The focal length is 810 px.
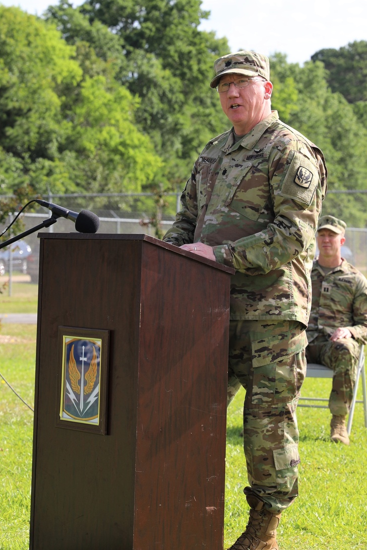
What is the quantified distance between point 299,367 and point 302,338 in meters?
0.13

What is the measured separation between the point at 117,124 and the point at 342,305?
34.2 meters

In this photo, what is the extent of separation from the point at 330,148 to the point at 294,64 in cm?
1058

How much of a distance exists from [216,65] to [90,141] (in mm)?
35675

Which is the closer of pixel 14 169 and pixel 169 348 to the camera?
pixel 169 348

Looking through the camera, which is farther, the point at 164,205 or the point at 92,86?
the point at 92,86

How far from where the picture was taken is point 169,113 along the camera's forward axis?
47.3m

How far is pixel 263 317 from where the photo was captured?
137 inches

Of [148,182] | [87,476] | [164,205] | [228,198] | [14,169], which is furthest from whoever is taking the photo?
[148,182]

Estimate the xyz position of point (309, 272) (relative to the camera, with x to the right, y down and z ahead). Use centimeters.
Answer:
(57, -1, 364)

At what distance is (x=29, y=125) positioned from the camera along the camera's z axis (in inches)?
1376

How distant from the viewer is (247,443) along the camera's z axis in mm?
3558

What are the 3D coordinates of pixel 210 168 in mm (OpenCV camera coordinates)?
(126, -495, 3757)

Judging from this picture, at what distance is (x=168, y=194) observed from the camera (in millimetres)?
17373

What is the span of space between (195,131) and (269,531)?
146ft

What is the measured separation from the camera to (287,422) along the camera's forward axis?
353 cm

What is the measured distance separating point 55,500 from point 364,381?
4.75 m

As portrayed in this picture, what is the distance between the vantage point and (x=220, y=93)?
360 cm

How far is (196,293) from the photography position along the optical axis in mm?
3143

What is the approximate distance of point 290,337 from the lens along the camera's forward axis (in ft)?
11.7

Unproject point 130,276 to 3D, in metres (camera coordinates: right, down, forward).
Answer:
(-0.19, 0.01, 2.89)

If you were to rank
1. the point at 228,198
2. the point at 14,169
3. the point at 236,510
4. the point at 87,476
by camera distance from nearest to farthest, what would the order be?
1. the point at 87,476
2. the point at 228,198
3. the point at 236,510
4. the point at 14,169

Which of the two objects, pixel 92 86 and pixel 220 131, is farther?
pixel 220 131
